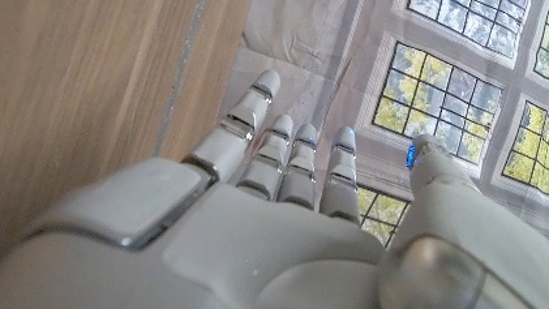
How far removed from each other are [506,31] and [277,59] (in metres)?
0.50

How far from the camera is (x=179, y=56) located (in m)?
0.29

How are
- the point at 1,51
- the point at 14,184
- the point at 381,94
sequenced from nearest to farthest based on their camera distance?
the point at 1,51 < the point at 14,184 < the point at 381,94

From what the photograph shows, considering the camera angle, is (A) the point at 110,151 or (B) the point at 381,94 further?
(B) the point at 381,94

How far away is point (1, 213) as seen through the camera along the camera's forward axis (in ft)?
0.48

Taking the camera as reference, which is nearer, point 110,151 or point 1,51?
point 1,51

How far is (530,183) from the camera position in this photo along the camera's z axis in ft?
1.92

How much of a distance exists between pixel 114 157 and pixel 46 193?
6.0 cm

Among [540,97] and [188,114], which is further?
[540,97]

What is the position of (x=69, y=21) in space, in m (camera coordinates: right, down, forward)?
(-0.092, -0.057, 0.144)

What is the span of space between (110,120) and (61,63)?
60 mm

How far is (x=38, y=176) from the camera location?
0.16 m

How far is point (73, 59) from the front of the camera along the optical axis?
6.09 inches

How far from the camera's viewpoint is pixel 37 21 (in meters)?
0.13

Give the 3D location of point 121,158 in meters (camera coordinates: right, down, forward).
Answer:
(-0.112, 0.002, 0.239)

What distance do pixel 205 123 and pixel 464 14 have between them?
1.819ft

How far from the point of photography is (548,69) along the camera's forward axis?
567mm

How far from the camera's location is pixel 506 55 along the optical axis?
0.55 m

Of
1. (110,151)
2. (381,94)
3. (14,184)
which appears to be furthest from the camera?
(381,94)

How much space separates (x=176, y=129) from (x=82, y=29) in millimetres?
193

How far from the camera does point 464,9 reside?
0.54 metres

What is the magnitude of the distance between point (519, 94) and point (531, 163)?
0.488 ft

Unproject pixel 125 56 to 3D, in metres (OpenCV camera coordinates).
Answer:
(-0.093, -0.059, 0.199)
